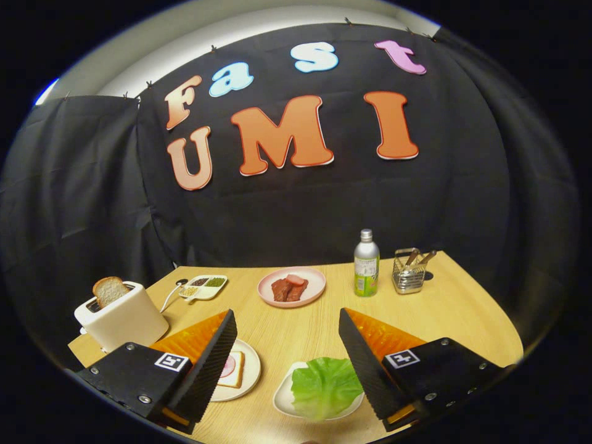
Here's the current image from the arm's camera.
Let me know the depth of the pink round topping seen at <231, 367>. Round it.
0.26m.

Could you estimate how far the green label seen at <366, 264> is from the camera? Round it.
0.44m.

Find the depth of the spot at <198, 258>. Round it.
1.03m.

How far apart are the green label seen at <366, 264> and the pink round topping seen at <231, 367> in real space, point to point? Round it.
0.38m.

How much farther off is the spot at <456, 251> than the spot at <397, 319>? Round it.
0.30m.

Which one is closer up, the spot at <418, 160> or the spot at <370, 251>?
The spot at <370, 251>.

Report the depth value at the spot at <280, 176>. Round it.
0.76m.

What is the distance between the camera and the spot at <383, 332>? Round it.
0.10m.

